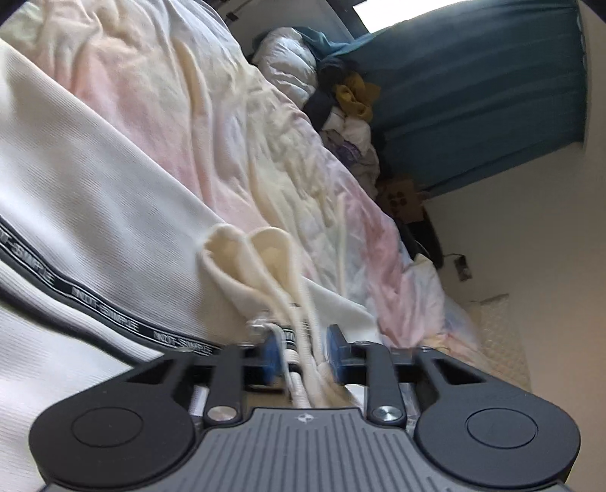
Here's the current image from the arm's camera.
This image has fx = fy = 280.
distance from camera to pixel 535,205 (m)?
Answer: 1.534 metres
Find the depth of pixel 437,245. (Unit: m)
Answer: 1.805 metres
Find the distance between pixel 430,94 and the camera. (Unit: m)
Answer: 1.330 metres
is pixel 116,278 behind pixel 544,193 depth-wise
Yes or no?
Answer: No
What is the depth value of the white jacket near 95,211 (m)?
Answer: 0.120 metres
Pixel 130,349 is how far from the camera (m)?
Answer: 0.117 metres
